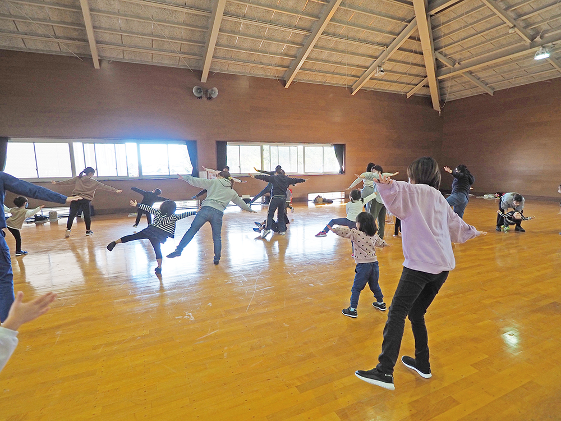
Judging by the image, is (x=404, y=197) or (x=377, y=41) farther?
(x=377, y=41)

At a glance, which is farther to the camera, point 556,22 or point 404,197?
point 556,22

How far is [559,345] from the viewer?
85.3 inches

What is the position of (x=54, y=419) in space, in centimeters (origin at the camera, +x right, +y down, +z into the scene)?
(-121, 112, 155)

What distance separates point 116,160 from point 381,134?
1078 centimetres

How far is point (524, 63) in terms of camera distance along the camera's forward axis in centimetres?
1061

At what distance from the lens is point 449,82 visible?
1307cm

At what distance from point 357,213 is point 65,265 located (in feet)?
14.3

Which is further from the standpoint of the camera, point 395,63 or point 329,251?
point 395,63

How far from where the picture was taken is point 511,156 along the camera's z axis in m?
12.2

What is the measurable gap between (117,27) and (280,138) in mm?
6006

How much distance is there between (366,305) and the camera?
2.85 m

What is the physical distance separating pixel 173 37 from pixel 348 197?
868cm

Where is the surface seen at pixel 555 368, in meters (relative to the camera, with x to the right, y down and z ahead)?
(1.81, 1.04, 1.91)

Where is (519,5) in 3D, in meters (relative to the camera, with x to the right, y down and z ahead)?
(6.76, -5.81, 8.19)

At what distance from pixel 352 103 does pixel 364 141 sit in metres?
1.73

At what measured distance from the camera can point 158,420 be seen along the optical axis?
5.04 ft

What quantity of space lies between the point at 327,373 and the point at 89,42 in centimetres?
962

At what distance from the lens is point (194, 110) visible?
32.5 feet

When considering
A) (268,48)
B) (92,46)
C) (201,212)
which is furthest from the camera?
(268,48)

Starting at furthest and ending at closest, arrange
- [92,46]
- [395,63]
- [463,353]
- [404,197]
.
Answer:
[395,63] → [92,46] → [463,353] → [404,197]

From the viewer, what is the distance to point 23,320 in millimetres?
1006

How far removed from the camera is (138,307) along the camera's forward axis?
2.86 metres
